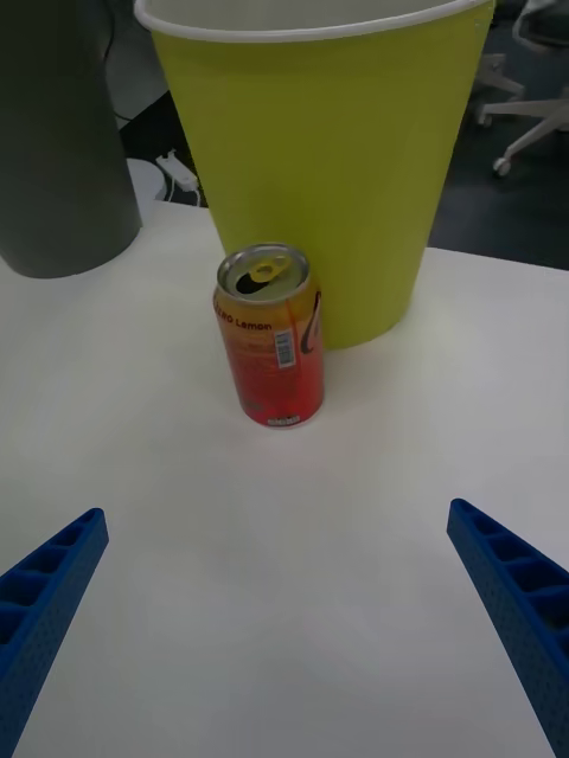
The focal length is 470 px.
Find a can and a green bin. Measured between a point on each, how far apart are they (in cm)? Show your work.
Can: at (269, 338), depth ~ 26.2 cm
Green bin: at (320, 155), depth ~ 24.8 cm
Offset in the image plane ~ 10.1 cm
Depth offset = 26.2 - 24.8 = 1.4 cm
Straight-line distance = sqrt(offset in the image plane**2 + depth offset**2) = sqrt(10.1**2 + 1.4**2) = 10.2 cm
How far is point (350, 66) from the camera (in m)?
0.210
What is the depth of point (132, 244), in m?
0.516
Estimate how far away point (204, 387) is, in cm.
37.0
